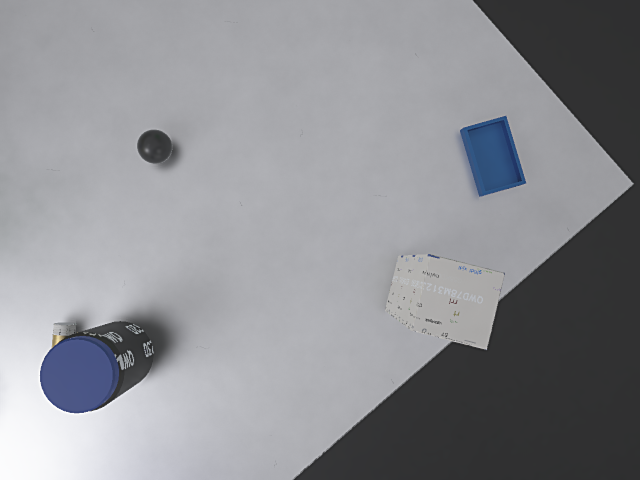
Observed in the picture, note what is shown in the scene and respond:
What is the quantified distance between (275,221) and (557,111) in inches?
15.52

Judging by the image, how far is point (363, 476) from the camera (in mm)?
1451

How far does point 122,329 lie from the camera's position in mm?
657

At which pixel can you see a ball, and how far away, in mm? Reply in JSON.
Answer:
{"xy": [154, 146], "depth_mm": 675}

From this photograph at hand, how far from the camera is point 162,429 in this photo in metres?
0.70

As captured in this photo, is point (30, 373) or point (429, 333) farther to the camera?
point (30, 373)

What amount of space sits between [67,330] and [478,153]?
565 mm

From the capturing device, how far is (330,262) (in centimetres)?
71.3

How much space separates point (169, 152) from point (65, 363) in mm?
276

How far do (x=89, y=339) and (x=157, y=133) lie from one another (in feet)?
0.85

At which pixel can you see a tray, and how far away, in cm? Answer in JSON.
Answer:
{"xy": [492, 156], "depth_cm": 71.6}

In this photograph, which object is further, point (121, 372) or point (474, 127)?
point (474, 127)

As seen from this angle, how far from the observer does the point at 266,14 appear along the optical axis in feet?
2.38

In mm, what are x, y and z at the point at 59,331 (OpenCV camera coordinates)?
(-321, 113, 683)

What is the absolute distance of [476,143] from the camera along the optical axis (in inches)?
28.19

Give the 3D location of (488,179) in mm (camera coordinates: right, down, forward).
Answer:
(218, -78, 714)

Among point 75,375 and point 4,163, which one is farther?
point 4,163

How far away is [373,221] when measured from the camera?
0.71m

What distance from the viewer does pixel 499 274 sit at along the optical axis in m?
0.51
